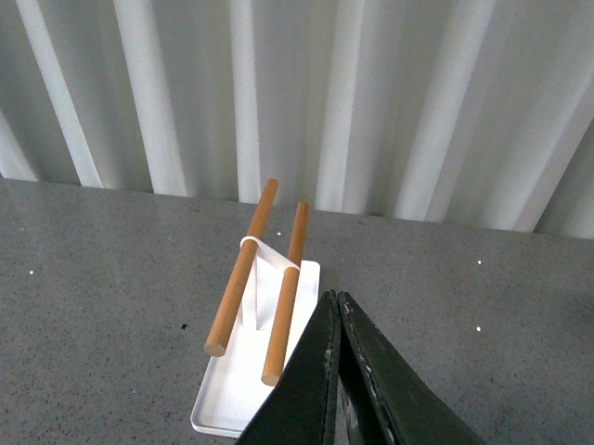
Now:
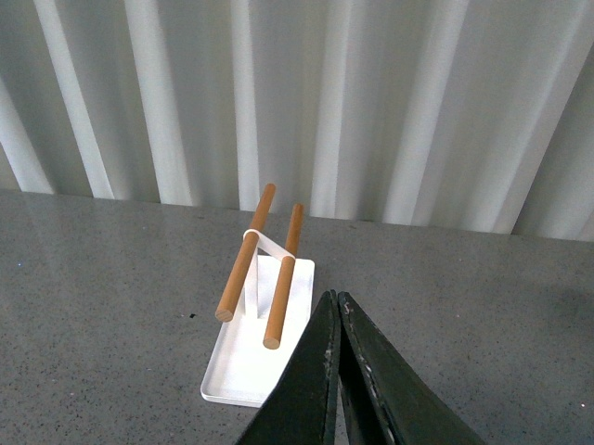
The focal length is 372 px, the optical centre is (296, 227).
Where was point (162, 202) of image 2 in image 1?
[155, 192]
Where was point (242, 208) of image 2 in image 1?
[242, 199]
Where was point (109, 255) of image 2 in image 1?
[94, 253]
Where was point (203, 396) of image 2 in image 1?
[194, 426]
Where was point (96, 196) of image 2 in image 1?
[83, 184]
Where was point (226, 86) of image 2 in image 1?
[224, 65]
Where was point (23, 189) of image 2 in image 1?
[4, 176]
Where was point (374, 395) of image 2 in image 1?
on the gripper
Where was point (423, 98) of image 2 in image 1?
[446, 82]
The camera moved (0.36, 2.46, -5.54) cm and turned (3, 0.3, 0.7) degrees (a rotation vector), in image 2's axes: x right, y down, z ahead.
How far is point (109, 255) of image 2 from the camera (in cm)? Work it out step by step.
Match in image 1: (94, 253)
Lens distortion: small
Without the rotation = (94, 253) rotated by (-3, -0.3, -0.7) degrees = (91, 275)
Shift in y = 275 - 255 = 20 px
Pixels from centre = 275 - 227 = 48 px
Depth = (focal length * move down - pixels from centre * move ahead) / shift = (372 * 2.46 - 48 * (-5.54)) / 20 = (915.12 - (-265.92)) / 20 = 1181.04 / 20 = 59.1 cm
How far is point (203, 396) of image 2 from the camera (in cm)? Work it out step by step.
Match in image 1: (194, 426)
Lens distortion: small
Without the rotation = (194, 426) rotated by (-3, -0.3, -0.7) degrees = (191, 453)
Shift in y = 453 - 396 = 57 px
Pixels from centre = 453 - 227 = 226 px
Depth = (focal length * move down - pixels from centre * move ahead) / shift = (372 * 2.46 - 226 * (-5.54)) / 57 = (915.12 - (-1252.04)) / 57 = 2167.16 / 57 = 38.0 cm
